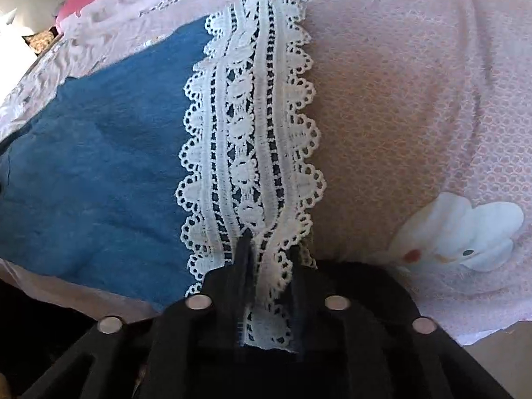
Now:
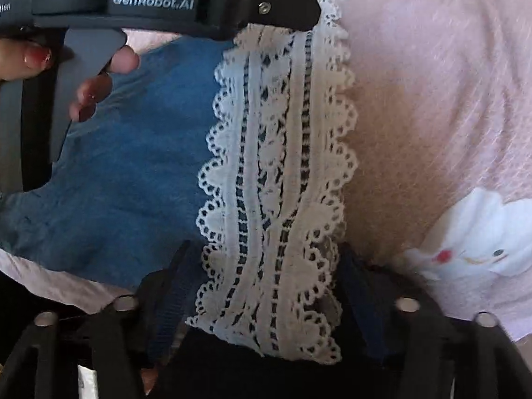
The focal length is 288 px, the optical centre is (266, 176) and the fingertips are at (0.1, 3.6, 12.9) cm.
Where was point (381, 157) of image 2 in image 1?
[347, 165]
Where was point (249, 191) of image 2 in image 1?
[225, 207]
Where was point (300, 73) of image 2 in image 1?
[263, 88]
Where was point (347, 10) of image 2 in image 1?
[319, 10]
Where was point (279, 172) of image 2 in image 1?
[255, 191]
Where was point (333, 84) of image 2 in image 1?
[293, 101]
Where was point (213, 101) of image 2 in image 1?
[184, 116]
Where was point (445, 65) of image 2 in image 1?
[416, 67]
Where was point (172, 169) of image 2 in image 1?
[151, 185]
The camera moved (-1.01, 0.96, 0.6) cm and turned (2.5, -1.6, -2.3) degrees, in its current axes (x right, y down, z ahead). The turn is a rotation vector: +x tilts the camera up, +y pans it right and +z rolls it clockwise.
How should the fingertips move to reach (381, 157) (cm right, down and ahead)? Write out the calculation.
In image 1: (347, 165)
Lens distortion: too large to triangulate
Estimated depth ≈ 11.8 cm
Right of the camera ≈ 5.0 cm
Down from the camera ≈ -0.8 cm
From the fingertips = (right, down, depth) - fingertips = (5.0, -0.8, 11.8) - (0.1, 3.6, 12.9) = (4.9, -4.4, -1.1) cm
Between the fingers? no
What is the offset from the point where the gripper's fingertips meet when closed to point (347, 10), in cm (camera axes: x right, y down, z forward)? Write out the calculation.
In image 1: (319, 10)
Lens distortion: too large to triangulate
Estimated depth ≈ 17.1 cm
Right of the camera ≈ 5.6 cm
Down from the camera ≈ -11.5 cm
From the fingertips = (right, down, depth) - fingertips = (5.6, -11.5, 17.1) - (0.1, 3.6, 12.9) = (5.5, -15.1, 4.2) cm
Between the fingers? no
